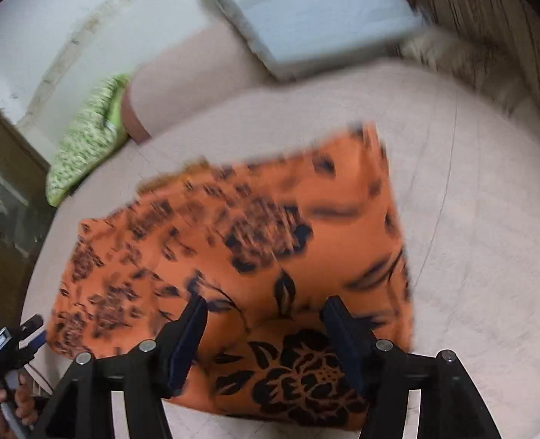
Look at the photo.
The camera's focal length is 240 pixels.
**Question:** Based on this photo, what's the distance between the point at (434, 140) and the point at (384, 309) in m?
**Answer:** 0.185

**Question:** Based on this photo, what's the distance between the point at (262, 138) and the point at (418, 136) in m?
**Answer:** 0.202

**Question:** Based on this photo, what's the distance between the point at (393, 92) and the point at (419, 242) in m?
**Answer:** 0.242

**Question:** I'd like the distance from the camera to the point at (262, 138). Report lengths in m.
**Answer:** 0.313

